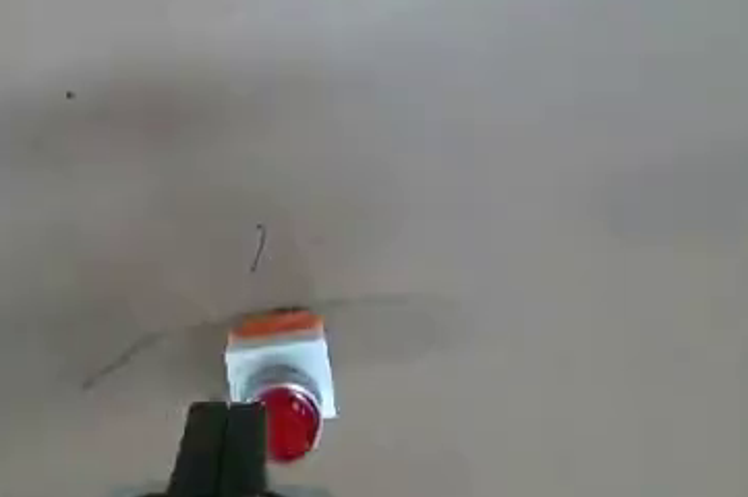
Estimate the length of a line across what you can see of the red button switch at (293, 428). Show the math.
Actual size ≈ 2.3 cm
Opposite edges: (285, 386), (299, 459)
Apparent size = √((299 − 285)² + (459 − 386)²) = 74 px
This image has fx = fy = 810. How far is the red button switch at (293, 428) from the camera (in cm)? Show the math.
Depth = focal length × actual size / apparent size = 810 × 2.3 / 74 = 25.2 cm
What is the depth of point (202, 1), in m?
0.311
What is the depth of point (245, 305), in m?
0.330
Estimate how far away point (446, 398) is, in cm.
33.7
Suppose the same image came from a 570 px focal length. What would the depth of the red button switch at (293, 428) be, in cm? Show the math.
Depth = focal length × actual size / apparent size = 570 × 2.3 / 74 = 17.7 cm
